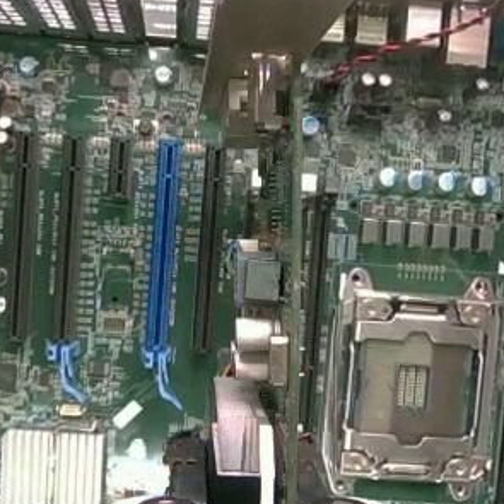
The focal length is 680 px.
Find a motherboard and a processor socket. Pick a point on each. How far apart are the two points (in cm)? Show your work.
Motherboard: at (110, 258), depth ≈ 29.5 cm
Processor socket: at (410, 378), depth ≈ 29.9 cm
Offset in the image plane ≈ 14.4 cm
Depth offset = 29.9 − 29.5 = 0.4 cm
Straight-line distance = √(offset in the image plane² + depth offset²) = √(14.4² + 0.4²) = 14.4 cm
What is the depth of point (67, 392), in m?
0.296
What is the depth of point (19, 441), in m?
0.293
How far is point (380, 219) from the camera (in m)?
0.298
